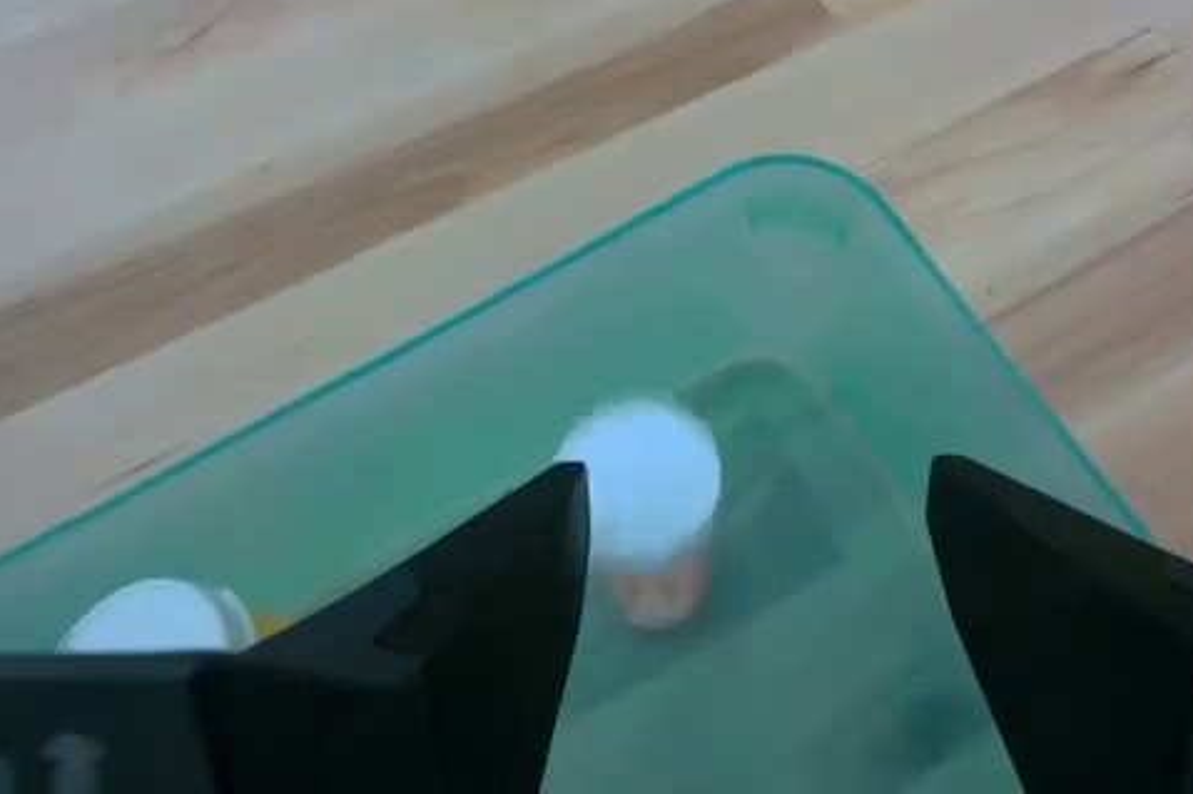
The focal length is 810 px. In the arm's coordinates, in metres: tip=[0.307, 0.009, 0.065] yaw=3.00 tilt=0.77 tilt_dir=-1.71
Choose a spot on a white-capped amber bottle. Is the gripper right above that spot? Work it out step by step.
White-capped amber bottle: at (651, 496)
Where the gripper would land: (727, 584)
Offset right in the picture ≈ -0.015 m
Offset up in the picture ≈ 0.004 m
Picture right, in the arm's axes = (cos(yaw), sin(yaw)) = (cos(3.00), sin(3.00)) = (-0.990, 0.141)
Picture up, in the arm's axes = (-sin(yaw), cos(yaw)) = (-0.141, -0.990)
Move = offset right × picture right + offset up × picture up = -0.015 × (-0.990, 0.141) + 0.004 × (-0.141, -0.990) = (0.014, -0.006) m
Target = tip + move = (0.307, 0.009) + (0.014, -0.006) = (0.321, 0.003) m
Distance to move = √(0.014² + (-0.006)²) = 0.015 m
Lined up (within 0.02 m)? 0.015 < 0.02, so yes
